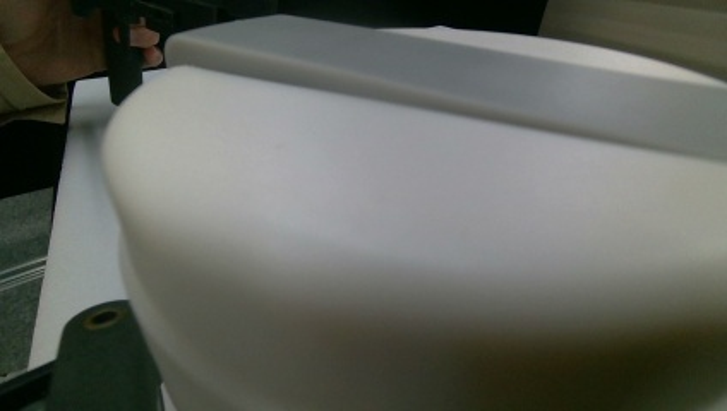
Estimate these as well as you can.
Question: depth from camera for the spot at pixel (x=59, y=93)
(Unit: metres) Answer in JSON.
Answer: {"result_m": 0.28}

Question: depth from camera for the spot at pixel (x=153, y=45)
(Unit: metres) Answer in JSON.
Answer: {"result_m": 0.28}

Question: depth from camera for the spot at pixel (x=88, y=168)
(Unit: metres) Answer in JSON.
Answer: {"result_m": 0.27}

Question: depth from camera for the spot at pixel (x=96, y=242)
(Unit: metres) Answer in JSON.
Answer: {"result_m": 0.20}

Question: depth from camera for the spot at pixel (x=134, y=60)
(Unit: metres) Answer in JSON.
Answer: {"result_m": 0.28}

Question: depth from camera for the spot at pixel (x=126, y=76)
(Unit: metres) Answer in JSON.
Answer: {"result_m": 0.29}

